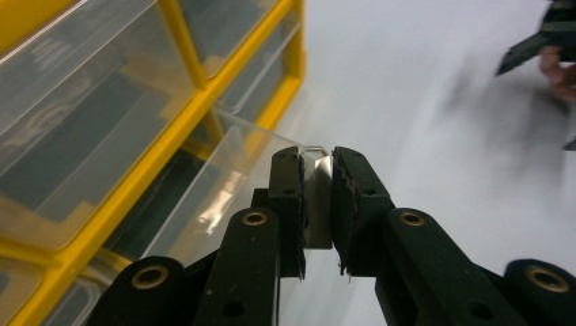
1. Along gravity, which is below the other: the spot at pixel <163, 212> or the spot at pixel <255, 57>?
The spot at pixel <163, 212>.
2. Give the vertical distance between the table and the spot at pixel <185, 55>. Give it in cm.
Approximately 14.8 centimetres.
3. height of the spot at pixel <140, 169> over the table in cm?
Approximately 11.8 centimetres.
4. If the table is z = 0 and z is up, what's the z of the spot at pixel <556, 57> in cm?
Approximately 6.8 centimetres.
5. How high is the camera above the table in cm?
Approximately 26.1 centimetres.
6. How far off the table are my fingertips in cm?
Approximately 15.8 centimetres.
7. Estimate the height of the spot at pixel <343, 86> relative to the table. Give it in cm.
Approximately 0.0 centimetres.
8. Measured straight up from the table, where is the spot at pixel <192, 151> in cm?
Approximately 2.4 centimetres.
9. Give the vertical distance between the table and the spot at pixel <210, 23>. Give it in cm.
Approximately 15.0 centimetres.
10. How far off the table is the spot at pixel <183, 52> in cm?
Approximately 15.0 centimetres.
